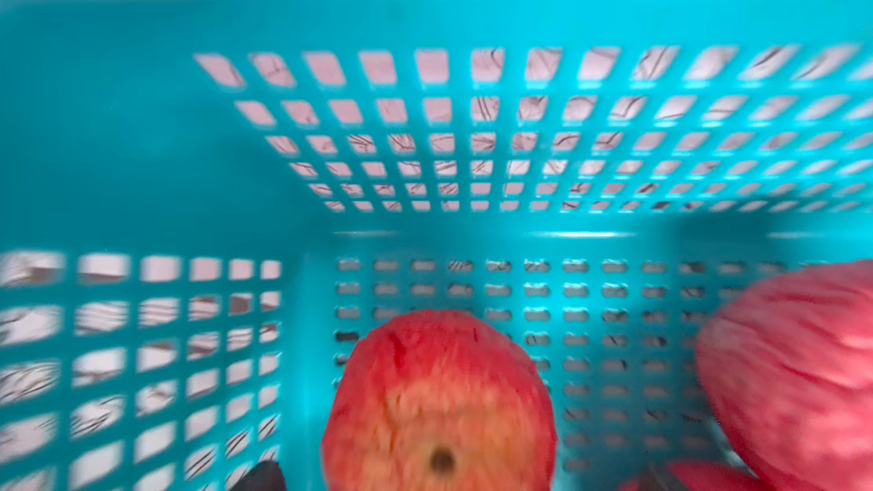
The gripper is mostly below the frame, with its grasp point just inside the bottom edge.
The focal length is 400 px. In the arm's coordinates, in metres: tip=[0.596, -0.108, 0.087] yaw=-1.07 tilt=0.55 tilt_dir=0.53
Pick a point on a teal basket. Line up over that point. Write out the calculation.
Teal basket: pixel (260, 129)
Where the gripper would land: (463, 483)
Error right in the picture: about -0.050 m
Error up in the picture: about 0.081 m
Picture right, in the arm's axes = (cos(yaw), sin(yaw)) = (cos(-1.07), sin(-1.07)) = (0.480, -0.877)
Picture up, in the arm's axes = (-sin(yaw), cos(yaw)) = (0.877, 0.480)
Move = error right * picture right + error up * picture up = -0.050 * (0.480, -0.877) + 0.081 * (0.877, 0.480) = (0.047, 0.083) m
Target = tip + move = (0.596, -0.108) + (0.047, 0.083) = (0.643, -0.025) m
Distance to move = sqrt(0.047^2 + 0.083^2) = 0.095 m
Lined up already (within 0.02 m)? 0.095 >= 0.02, so no
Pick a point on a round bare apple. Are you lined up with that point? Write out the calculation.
Round bare apple: pixel (440, 441)
Where the gripper would land: (463, 483)
Error right in the picture: about -0.005 m
Error up in the picture: about 0.009 m
Picture right, in the arm's axes = (cos(yaw), sin(yaw)) = (cos(-1.07), sin(-1.07)) = (0.480, -0.877)
Picture up, in the arm's axes = (-sin(yaw), cos(yaw)) = (0.877, 0.480)
Move = error right * picture right + error up * picture up = -0.005 * (0.480, -0.877) + 0.009 * (0.877, 0.480) = (0.005, 0.009) m
Target = tip + move = (0.596, -0.108) + (0.005, 0.009) = (0.601, -0.099) m
Distance to move = sqrt(0.005^2 + 0.009^2) = 0.010 m
Lined up (within 0.02 m)? 0.010 < 0.02, so yes
